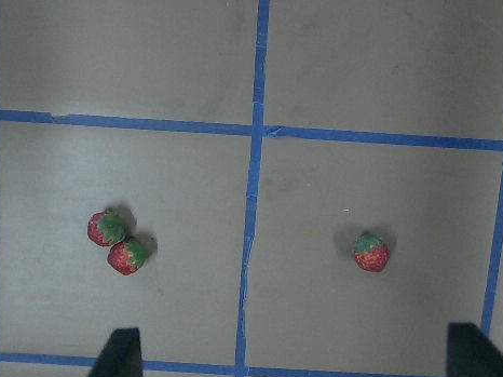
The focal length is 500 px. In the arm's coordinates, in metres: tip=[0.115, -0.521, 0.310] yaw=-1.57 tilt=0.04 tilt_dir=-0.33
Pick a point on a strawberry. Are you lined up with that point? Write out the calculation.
Strawberry: at (370, 247)
Going straight down, the gripper lands at: (265, 195)
Gap right in the picture ≈ 0.093 m
Gap up in the picture ≈ -0.046 m
Picture right, in the arm's axes = (cos(yaw), sin(yaw)) = (cos(-1.57), sin(-1.57)) = (0.001, -1.000)
Picture up, in the arm's axes = (-sin(yaw), cos(yaw)) = (1.000, 0.001)
Move = gap right × picture right + gap up × picture up = 0.093 × (0.001, -1.000) + (-0.046) × (1.000, 0.001) = (-0.046, -0.093) m
Target = tip + move = (0.115, -0.521) + (-0.046, -0.093) = (0.069, -0.614) m
Distance to move = √((-0.046)² + (-0.093)²) = 0.104 m
Lined up (within 0.02 m)? 0.104 ≥ 0.02, so no
